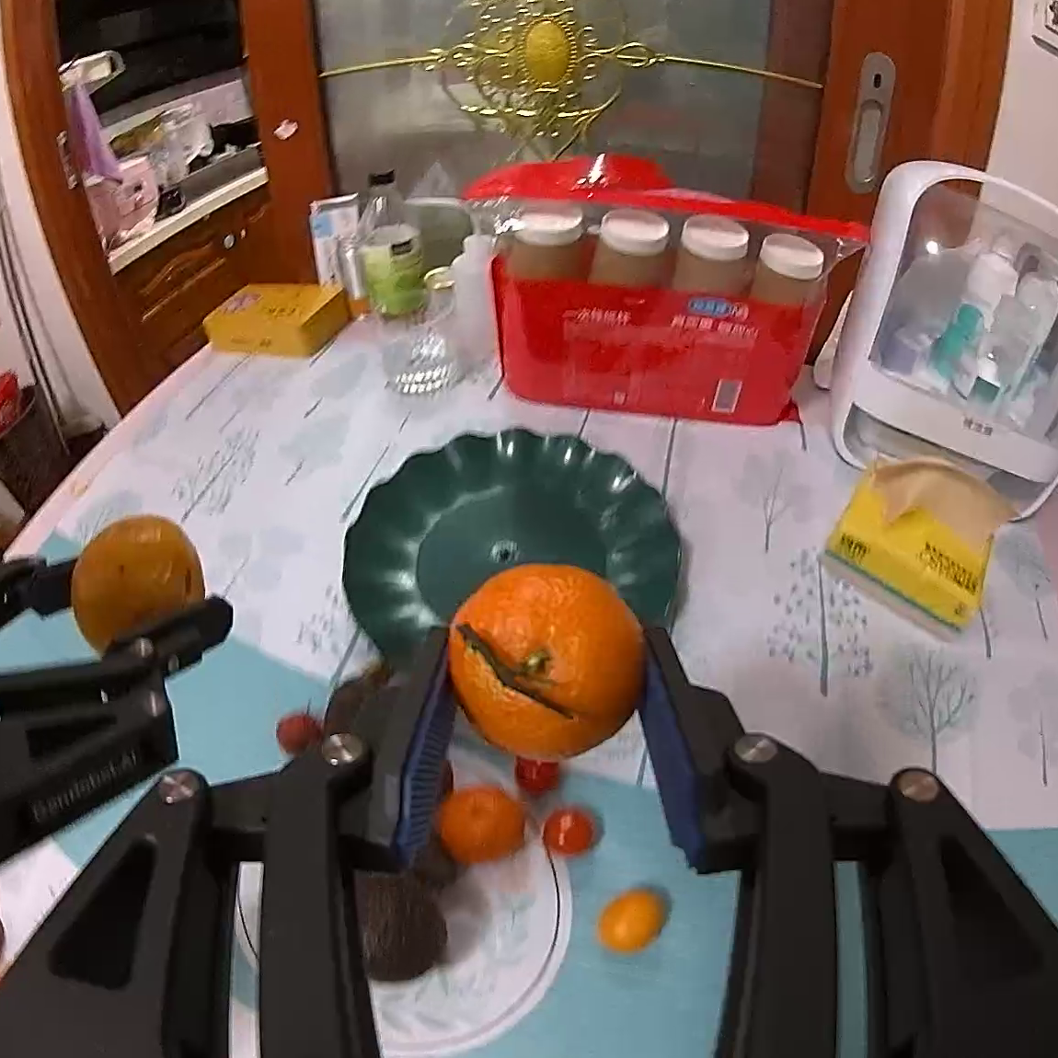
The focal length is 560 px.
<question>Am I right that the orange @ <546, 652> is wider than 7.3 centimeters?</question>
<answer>no</answer>
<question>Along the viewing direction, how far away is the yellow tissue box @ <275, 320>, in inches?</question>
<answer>roughly 23.4 inches</answer>
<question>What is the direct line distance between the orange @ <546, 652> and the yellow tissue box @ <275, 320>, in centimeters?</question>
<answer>roughly 63.9 centimeters</answer>
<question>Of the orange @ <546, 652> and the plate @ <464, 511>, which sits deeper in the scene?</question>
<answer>the plate</answer>
